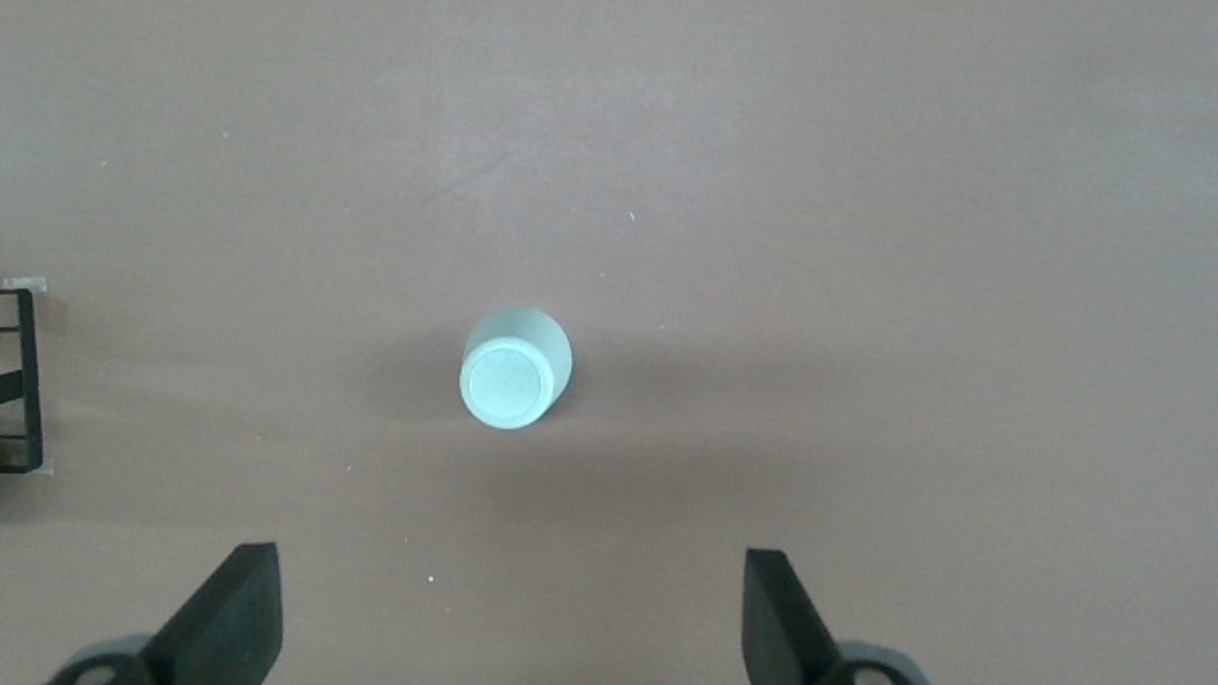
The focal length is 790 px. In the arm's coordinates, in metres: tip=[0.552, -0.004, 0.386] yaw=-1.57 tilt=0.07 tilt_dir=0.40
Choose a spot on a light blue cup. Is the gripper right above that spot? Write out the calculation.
Light blue cup: pixel (515, 375)
Where the gripper would land: (566, 339)
Gap right in the image ≈ -0.028 m
Gap up in the image ≈ -0.012 m
Image right, in the arm's axes = (cos(yaw), sin(yaw)) = (cos(-1.57), sin(-1.57)) = (0.001, -1.000)
Image up, in the arm's axes = (-sin(yaw), cos(yaw)) = (1.000, 0.001)
Move = gap right × image right + gap up × image up = -0.028 × (0.001, -1.000) + (-0.012) × (1.000, 0.001) = (-0.012, 0.028) m
Target = tip + move = (0.552, -0.004) + (-0.012, 0.028) = (0.540, 0.024) m
Length of the move = √((-0.012)² + 0.028²) = 0.030 m
Lined up (within 0.02 m)? 0.030 ≥ 0.02, so no
